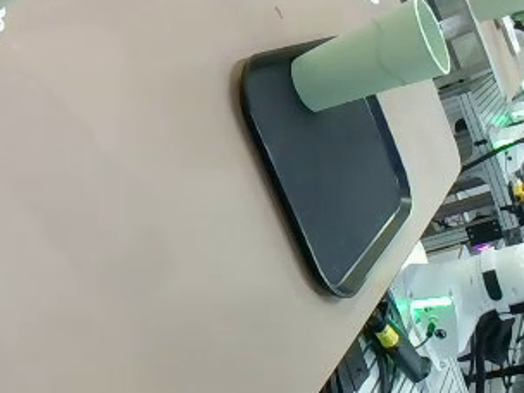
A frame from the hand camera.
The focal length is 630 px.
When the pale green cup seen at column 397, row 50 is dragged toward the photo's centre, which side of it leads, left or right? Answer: Left.
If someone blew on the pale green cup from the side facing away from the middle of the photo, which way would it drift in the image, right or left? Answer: Left.
